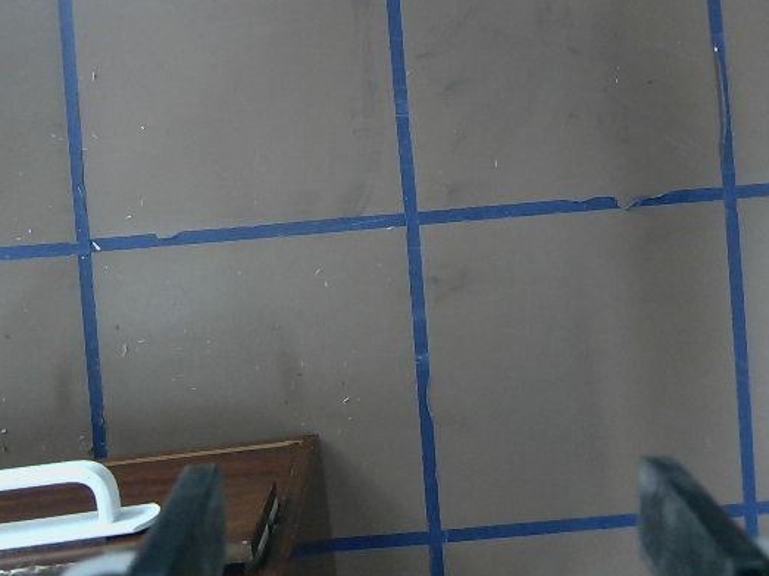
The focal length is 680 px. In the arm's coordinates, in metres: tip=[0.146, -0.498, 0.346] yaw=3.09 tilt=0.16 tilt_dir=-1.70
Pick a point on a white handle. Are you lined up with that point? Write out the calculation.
White handle: at (109, 522)
Spot straight below the gripper: (391, 333)
Error right in the image ~ -0.160 m
Error up in the image ~ -0.086 m
Image right, in the arm's axes = (cos(yaw), sin(yaw)) = (cos(3.09), sin(3.09)) = (-0.999, 0.052)
Image up, in the arm's axes = (-sin(yaw), cos(yaw)) = (-0.052, -0.999)
Move = error right * image right + error up * image up = -0.160 * (-0.999, 0.052) + (-0.086) * (-0.052, -0.999) = (0.164, 0.078) m
New position = tip + move = (0.146, -0.498) + (0.164, 0.078) = (0.310, -0.420) m
Length of the move = sqrt(0.164**2 + 0.078**2) = 0.182 m
Lined up (within 0.02 m)? 0.182 >= 0.02, so no
